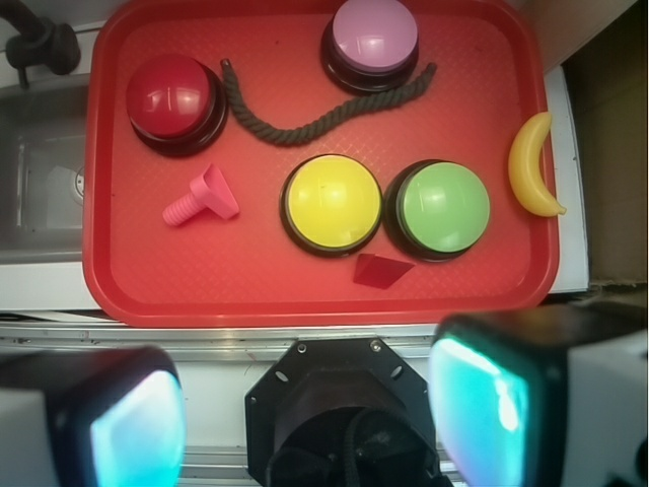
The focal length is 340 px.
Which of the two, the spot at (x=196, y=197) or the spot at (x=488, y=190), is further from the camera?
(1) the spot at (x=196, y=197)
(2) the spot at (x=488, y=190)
2
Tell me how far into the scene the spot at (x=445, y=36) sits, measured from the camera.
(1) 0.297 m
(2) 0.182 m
1
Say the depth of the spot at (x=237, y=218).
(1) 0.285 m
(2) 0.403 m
1
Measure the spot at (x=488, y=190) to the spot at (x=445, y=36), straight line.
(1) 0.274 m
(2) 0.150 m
2
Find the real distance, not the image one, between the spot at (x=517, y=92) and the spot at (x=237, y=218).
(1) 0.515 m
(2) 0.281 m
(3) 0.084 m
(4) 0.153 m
2
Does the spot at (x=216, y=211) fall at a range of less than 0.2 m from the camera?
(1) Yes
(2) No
2
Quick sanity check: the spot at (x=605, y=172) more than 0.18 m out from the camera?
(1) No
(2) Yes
2
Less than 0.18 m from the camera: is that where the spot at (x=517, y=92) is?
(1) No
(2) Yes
1
